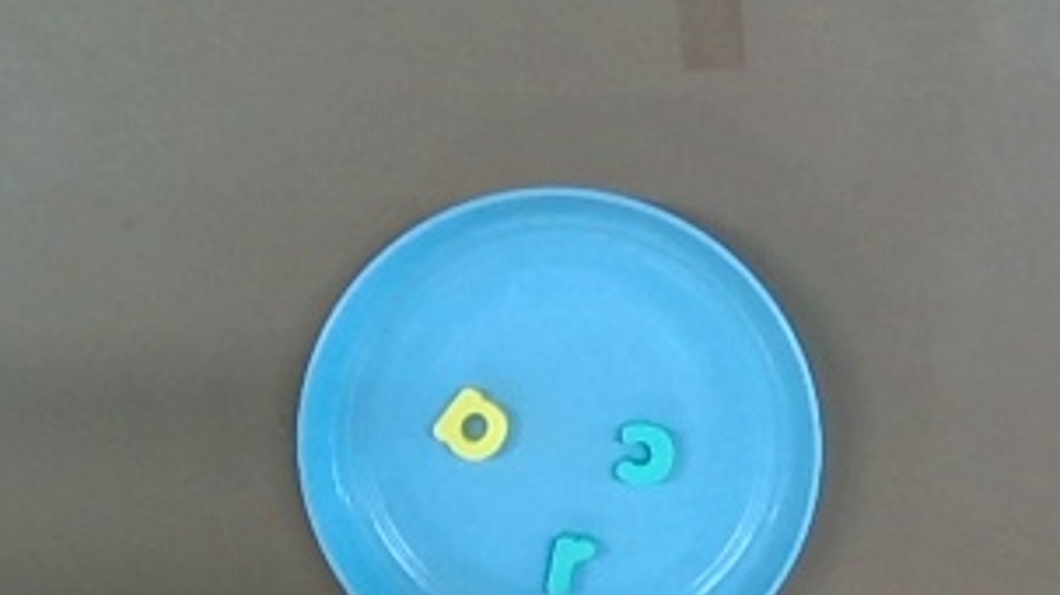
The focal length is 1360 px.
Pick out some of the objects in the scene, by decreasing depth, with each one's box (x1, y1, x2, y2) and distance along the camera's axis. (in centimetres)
teal letter: [612, 420, 675, 486], 53.0 cm
yellow letter: [430, 388, 511, 462], 53.0 cm

